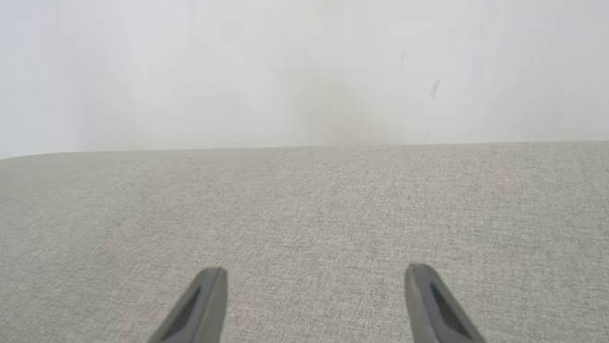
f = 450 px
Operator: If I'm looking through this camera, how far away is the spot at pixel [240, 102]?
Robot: 60 cm.
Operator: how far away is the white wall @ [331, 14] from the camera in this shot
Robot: 51 cm.
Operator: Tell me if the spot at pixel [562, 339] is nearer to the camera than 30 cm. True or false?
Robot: True.
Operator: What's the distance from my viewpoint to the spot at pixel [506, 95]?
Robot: 48 cm.
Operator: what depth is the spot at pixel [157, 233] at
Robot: 28 cm.
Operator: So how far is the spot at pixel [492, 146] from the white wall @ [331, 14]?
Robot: 25 cm.
